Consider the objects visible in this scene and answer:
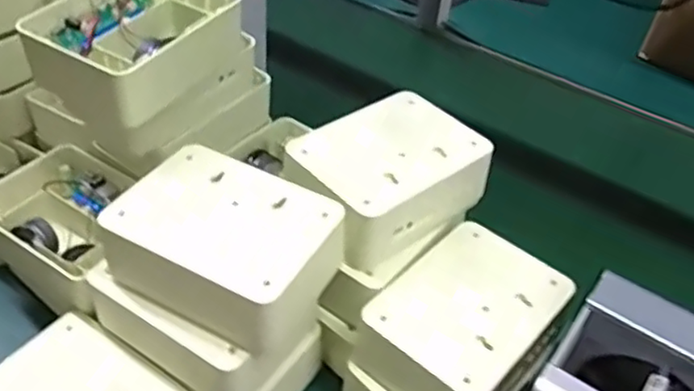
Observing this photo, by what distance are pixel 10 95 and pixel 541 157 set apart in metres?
0.59

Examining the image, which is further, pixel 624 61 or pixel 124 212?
pixel 624 61

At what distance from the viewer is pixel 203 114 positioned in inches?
21.50

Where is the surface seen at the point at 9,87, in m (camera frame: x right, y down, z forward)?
(-0.332, -0.106, 0.633)

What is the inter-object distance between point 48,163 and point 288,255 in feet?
0.94

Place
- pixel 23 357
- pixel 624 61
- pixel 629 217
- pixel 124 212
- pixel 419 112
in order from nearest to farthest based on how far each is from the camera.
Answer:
pixel 124 212, pixel 23 357, pixel 419 112, pixel 629 217, pixel 624 61

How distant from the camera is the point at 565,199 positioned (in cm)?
75.3

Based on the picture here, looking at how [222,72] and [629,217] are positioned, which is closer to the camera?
[222,72]

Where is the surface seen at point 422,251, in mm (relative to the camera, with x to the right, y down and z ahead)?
(58, 43, 495)

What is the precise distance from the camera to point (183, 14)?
0.53 metres

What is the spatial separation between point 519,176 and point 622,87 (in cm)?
41.2

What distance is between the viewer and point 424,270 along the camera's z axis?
47.7 centimetres

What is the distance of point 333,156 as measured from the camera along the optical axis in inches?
18.97

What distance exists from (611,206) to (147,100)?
20.73 inches

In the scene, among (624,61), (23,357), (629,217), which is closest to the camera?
(23,357)

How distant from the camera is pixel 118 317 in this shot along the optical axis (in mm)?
476

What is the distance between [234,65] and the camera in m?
0.55

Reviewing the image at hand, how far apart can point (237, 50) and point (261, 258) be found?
204 millimetres

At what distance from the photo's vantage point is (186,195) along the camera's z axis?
441 mm

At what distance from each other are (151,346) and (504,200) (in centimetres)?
46.0

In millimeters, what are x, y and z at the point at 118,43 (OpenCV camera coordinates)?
(-170, -113, 478)

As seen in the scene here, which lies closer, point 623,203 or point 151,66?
point 151,66

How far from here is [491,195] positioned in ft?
2.53
